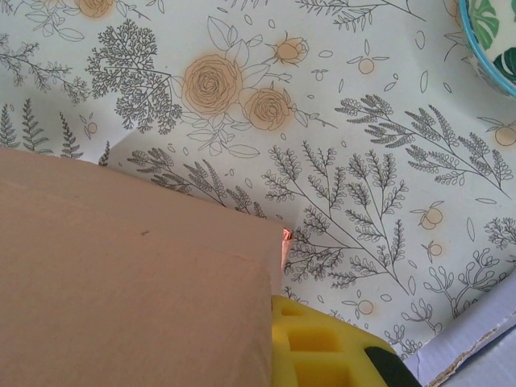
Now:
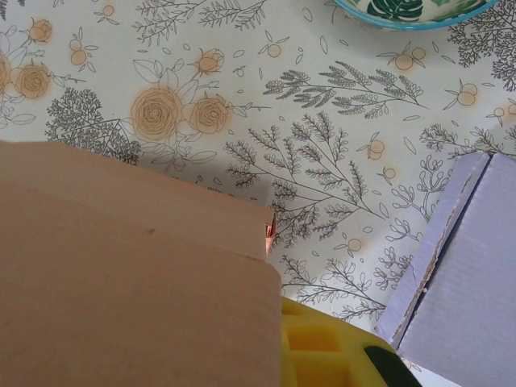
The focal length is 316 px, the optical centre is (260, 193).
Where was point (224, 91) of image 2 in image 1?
[293, 89]
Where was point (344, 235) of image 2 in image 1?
[359, 293]
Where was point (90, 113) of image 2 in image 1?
[142, 56]
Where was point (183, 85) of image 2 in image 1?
[252, 64]
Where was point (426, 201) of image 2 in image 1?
[461, 295]
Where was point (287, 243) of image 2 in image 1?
[296, 276]
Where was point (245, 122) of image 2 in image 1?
[302, 133]
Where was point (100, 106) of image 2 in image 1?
[155, 52]
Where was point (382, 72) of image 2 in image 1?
[476, 137]
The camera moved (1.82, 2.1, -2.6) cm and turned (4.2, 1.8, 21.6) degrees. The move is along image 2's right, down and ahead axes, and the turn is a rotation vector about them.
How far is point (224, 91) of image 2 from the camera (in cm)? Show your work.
Same point in image 1: (293, 89)
Lens distortion: small
Without the rotation = (293, 89) rotated by (-4.2, -1.8, -21.6) degrees = (247, 111)
Disparity in x = 247 - 224 = 23 px
Pixels from centre = 247 - 260 = -13 px
Depth = (focal length * move right - pixels from centre * move ahead) / disparity = (316 * 1.82 - (-13) * (-2.6)) / 23 = (575.12 - 33.8) / 23 = 541.32 / 23 = 23.5 cm
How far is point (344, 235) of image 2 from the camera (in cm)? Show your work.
Same point in image 1: (359, 293)
Lens distortion: small
Without the rotation = (359, 293) rotated by (-4.2, -1.8, -21.6) degrees = (385, 275)
Disparity in x = 385 - 344 = 41 px
Pixels from centre = 385 - 260 = 125 px
Depth = (focal length * move right - pixels from centre * move ahead) / disparity = (316 * 1.82 - 125 * (-2.6)) / 41 = (575.12 - (-325)) / 41 = 900.12 / 41 = 22.0 cm
